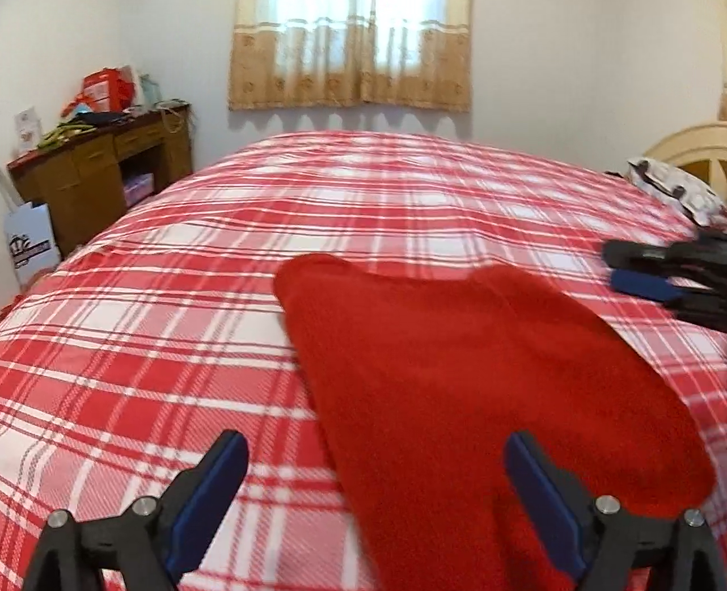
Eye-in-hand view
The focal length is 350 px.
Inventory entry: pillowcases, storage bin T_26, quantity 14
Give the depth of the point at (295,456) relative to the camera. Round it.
Maybe 18 cm.

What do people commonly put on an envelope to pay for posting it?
A postage stamp

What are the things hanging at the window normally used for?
Curtains are used to block light and give privacy.

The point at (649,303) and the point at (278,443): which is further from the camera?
That's the point at (649,303).

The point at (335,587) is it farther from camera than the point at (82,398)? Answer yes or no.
no

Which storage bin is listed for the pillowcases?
Bin T_26

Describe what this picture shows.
A bedroom with a piece of soft cloth lying on a checked bedspread, gripper jaws in the foreground, and a desk and a curtained window behind.

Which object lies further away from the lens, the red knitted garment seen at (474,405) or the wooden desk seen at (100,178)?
The wooden desk sits farther back.

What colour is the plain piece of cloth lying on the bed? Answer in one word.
Red

